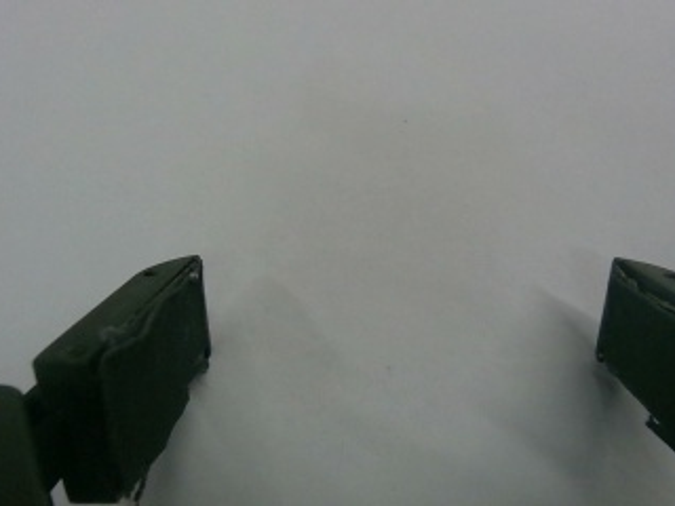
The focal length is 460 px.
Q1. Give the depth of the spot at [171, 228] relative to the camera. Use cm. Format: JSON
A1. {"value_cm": 11.8}

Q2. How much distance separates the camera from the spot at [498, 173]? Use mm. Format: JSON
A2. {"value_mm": 123}

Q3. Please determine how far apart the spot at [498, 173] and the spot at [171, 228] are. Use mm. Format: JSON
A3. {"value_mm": 87}

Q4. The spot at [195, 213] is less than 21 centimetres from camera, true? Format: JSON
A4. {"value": true}

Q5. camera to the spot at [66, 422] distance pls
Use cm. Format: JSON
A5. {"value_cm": 6.2}

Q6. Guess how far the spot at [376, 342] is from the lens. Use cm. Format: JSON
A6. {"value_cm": 10.2}

